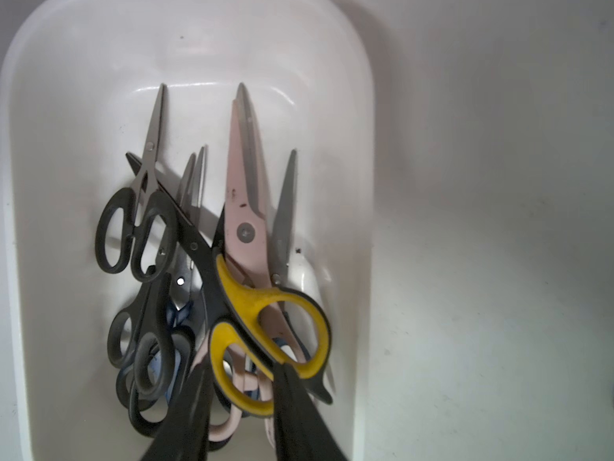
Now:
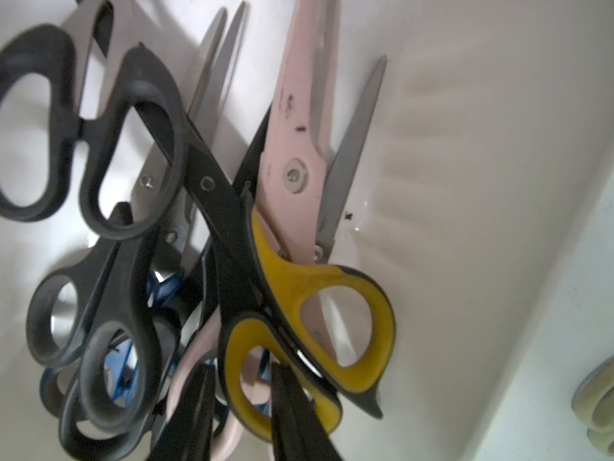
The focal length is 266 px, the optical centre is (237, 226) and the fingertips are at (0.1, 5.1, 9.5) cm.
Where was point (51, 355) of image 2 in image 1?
[120, 359]
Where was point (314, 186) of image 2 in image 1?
[259, 236]
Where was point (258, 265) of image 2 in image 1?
[220, 288]
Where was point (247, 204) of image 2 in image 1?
[214, 254]
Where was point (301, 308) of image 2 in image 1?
[257, 315]
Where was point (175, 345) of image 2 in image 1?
[190, 350]
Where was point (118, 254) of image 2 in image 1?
[150, 294]
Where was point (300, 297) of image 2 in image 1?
[252, 308]
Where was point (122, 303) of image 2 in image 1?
[152, 322]
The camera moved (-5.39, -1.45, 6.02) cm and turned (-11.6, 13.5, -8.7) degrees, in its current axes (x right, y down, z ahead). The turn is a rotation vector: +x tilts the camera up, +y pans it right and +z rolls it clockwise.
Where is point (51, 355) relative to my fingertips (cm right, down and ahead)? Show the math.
In image 1: (120, 359)
Lens distortion: small
Corrected for the turn = (120, 359) rotated by (11.6, -13.5, 8.7) degrees = (31, 287)
Disparity in y = 287 - 355 = -68 px
Pixels from centre = 287 - 226 = 61 px
Depth = (focal length * move down - pixels from centre * move ahead) / disparity = (266 * (-1.45) - 61 * 6.02) / (-68) = (-385.7 - 367.22) / (-68) = -752.92 / (-68) = 11.1 cm
Right of the camera ≈ -7.8 cm
Down from the camera ≈ 5.0 cm
Offset = (right, down, depth) - fingertips = (-7.8, 5.0, 11.1) - (0.1, 5.1, 9.5) = (-7.9, -0.1, 1.6) cm
Would the fingertips close on that exact spot? no
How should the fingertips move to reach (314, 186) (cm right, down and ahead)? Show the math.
In image 1: (259, 236)
Lens distortion: small
Corrected for the turn = (259, 236) rotated by (11.6, -13.5, 8.7) degrees = (198, 180)
Disparity in x = 198 - 314 = -116 px
Pixels from centre = 198 - 237 = -39 px
Depth = (focal length * move right - pixels from centre * move ahead) / disparity = (266 * (-5.39) - (-39) * 6.02) / (-116) = (-1433.74 - (-234.78)) / (-116) = -1198.96 / (-116) = 10.3 cm
Right of the camera ≈ 3.0 cm
Down from the camera ≈ -1.4 cm
Offset = (right, down, depth) - fingertips = (3.0, -1.4, 10.3) - (0.1, 5.1, 9.5) = (2.9, -6.5, 0.8) cm
Would the fingertips close on that exact spot? no
